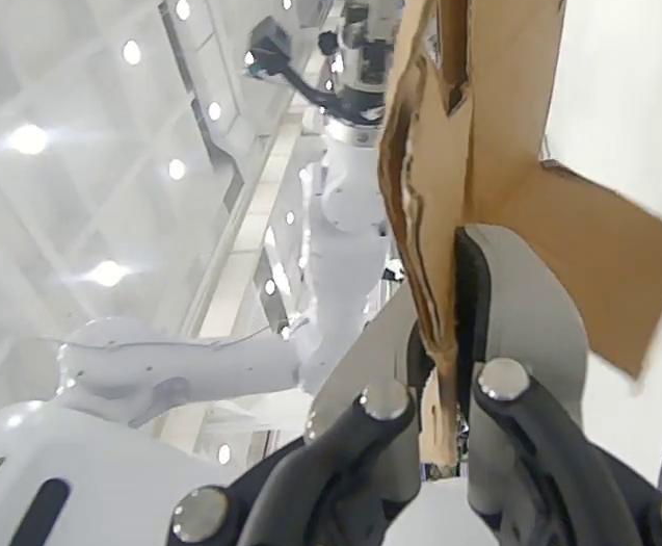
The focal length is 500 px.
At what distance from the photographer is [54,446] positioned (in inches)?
19.05

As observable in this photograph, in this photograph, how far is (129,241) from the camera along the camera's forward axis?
5.882 metres

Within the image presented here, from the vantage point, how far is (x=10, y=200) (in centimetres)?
461.1

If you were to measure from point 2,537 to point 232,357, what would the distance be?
0.338 meters

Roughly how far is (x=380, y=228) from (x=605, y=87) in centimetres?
33.6

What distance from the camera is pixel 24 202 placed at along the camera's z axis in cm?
474.0

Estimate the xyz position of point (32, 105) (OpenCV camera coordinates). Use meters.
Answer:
(-2.560, -1.462, 4.739)

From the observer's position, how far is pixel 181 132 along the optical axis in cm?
649.5

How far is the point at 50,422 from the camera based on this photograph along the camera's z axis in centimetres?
50.9

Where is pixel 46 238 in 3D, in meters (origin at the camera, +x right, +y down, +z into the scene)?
(-2.504, -0.313, 4.929)

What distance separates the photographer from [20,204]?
4.706 meters

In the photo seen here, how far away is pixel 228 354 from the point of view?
0.722 meters

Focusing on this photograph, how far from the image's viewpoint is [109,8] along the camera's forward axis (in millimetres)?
5376

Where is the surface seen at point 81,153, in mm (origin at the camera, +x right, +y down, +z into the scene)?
(-2364, -1166, 5259)
